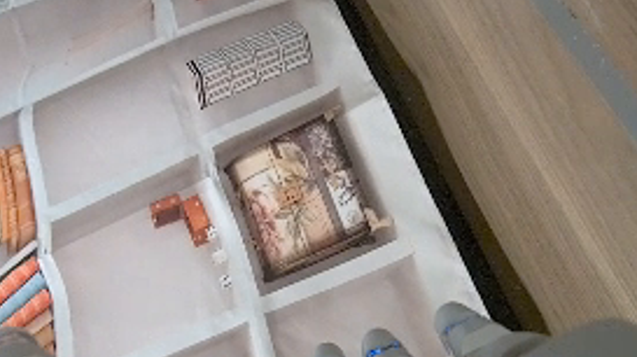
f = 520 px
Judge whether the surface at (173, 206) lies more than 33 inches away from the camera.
Nope
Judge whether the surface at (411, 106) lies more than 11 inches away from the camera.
Yep
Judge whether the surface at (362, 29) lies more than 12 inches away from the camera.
Yep
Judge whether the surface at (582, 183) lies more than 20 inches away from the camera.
Nope
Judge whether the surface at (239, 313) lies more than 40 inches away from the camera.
Nope
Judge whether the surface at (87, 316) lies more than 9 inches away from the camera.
Yep
